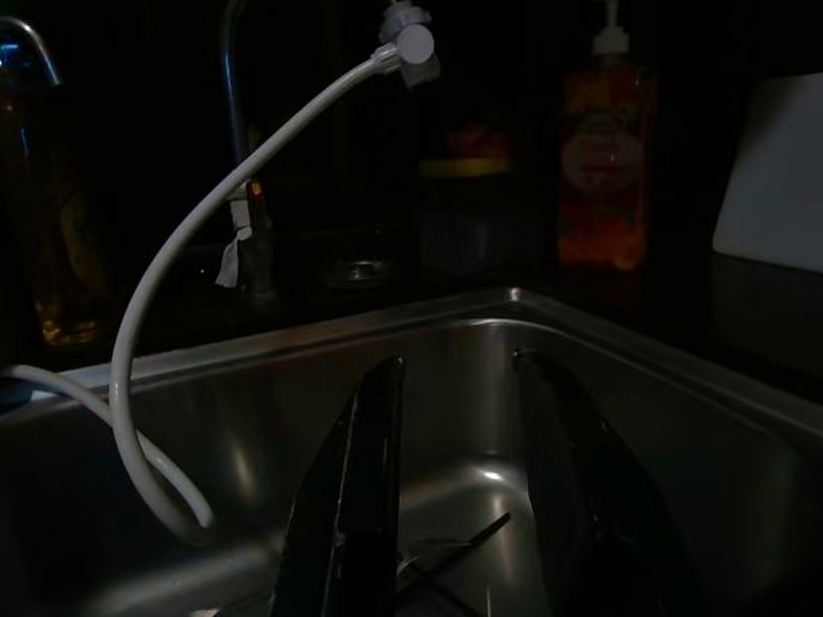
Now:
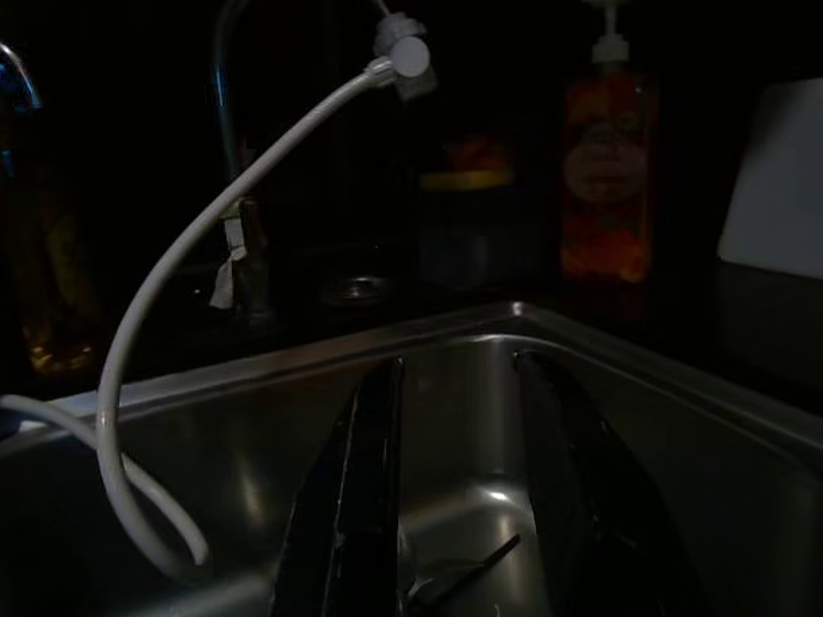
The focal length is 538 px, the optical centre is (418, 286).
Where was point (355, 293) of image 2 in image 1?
[357, 275]
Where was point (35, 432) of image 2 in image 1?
[46, 402]
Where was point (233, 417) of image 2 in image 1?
[237, 392]
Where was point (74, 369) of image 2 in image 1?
[83, 343]
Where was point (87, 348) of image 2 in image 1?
[92, 323]
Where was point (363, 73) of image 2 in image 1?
[370, 59]
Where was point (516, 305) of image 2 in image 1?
[514, 290]
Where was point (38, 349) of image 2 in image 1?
[49, 322]
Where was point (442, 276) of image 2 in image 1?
[442, 262]
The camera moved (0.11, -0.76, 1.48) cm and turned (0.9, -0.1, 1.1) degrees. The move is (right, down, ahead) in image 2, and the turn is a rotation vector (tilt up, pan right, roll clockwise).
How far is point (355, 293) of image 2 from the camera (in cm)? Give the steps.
Same point in image 1: (357, 275)
Lens distortion: small
Corrected for the turn = (357, 275) rotated by (-0.9, 0.1, -1.1) degrees = (358, 285)
Shift in y = 285 - 293 = -8 px, too small to triangulate
Depth by eye ≈ 57.6 cm
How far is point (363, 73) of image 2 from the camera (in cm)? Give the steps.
Same point in image 1: (370, 59)
Lens distortion: small
Corrected for the turn = (370, 59) rotated by (-0.9, 0.1, -1.1) degrees = (367, 70)
Shift in x = 367 - 363 = 4 px, too small to triangulate
Depth by eye ≈ 40.4 cm
